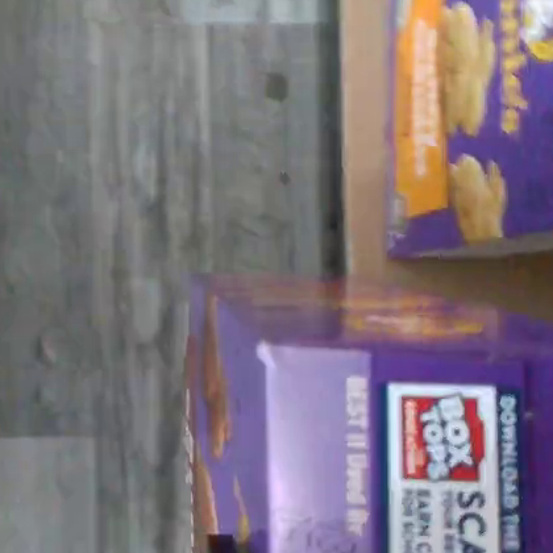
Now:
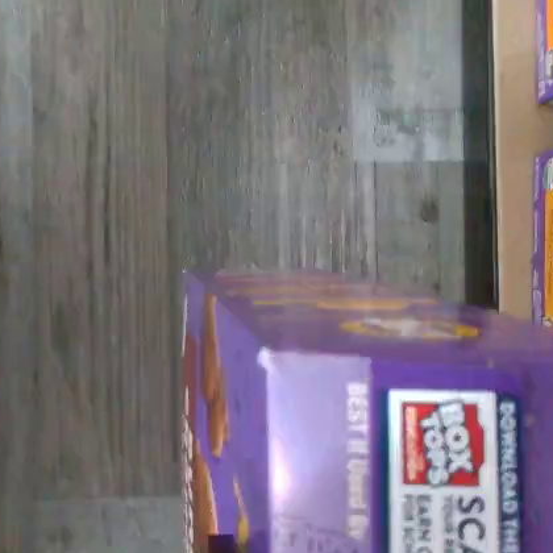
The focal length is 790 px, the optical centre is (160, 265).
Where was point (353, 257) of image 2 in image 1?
[184, 141]
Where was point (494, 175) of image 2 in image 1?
[340, 25]
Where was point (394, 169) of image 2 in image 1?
[233, 32]
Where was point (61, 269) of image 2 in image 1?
out of view
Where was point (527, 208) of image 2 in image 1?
[378, 64]
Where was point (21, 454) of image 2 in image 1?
out of view
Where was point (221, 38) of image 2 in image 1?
out of view
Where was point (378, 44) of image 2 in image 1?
out of view
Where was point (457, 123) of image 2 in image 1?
out of view
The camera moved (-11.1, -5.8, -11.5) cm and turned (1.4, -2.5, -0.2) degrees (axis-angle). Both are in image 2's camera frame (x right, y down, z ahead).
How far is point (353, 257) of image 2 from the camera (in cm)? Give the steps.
Match in image 1: (184, 141)
Lens distortion: small
With the camera's turn undone = (184, 141) rotated by (-1.4, 2.5, 0.2) degrees = (219, 161)
Parallax in x = 219 - 353 = -134 px
Pixels from centre = 219 - 160 = 59 px
Depth = (focal length · move right - pixels from centre · move ahead) / parallax = (790 · (-11.1) - 59 · (-11.5)) / (-134) = (-8769 - (-678.5)) / (-134) = -8090.5 / (-134) = 60.4 cm
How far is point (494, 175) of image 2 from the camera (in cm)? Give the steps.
Match in image 1: (340, 25)
Lens distortion: small
With the camera's turn undone = (340, 25) rotated by (-1.4, 2.5, 0.2) degrees = (376, 44)
Parallax in y = 44 - 175 = -131 px
Pixels from centre = 44 - 265 = -221 px
Depth = (focal length · move down - pixels from centre · move ahead) / parallax = (790 · (-5.8) - (-221) · (-11.5)) / (-131) = (-4582 - 2541.5) / (-131) = -7123.5 / (-131) = 54.4 cm
